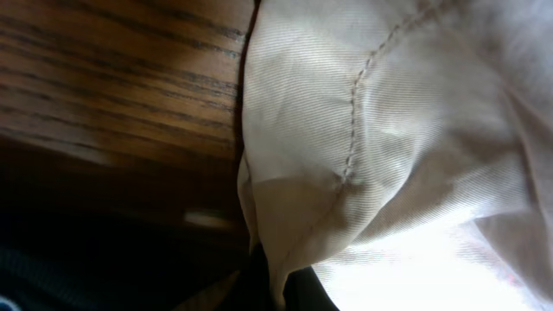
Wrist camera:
[request] Tell me the distance from the viewpoint to point column 433, row 261.
a) 7 centimetres
b) 4 centimetres
c) 12 centimetres
[reply] c) 12 centimetres
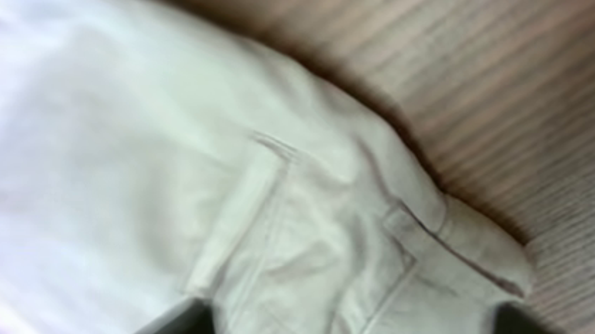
[request] Tell me the distance from the viewpoint to point column 568, row 27.
a) 14 centimetres
b) 7 centimetres
c) 4 centimetres
d) 2 centimetres
[reply] a) 14 centimetres
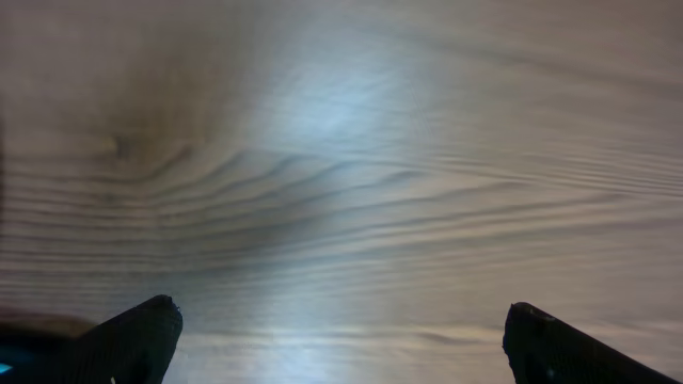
[request] Tell me the distance from the viewpoint to point column 471, row 252.
a) 26 centimetres
b) 16 centimetres
[reply] a) 26 centimetres
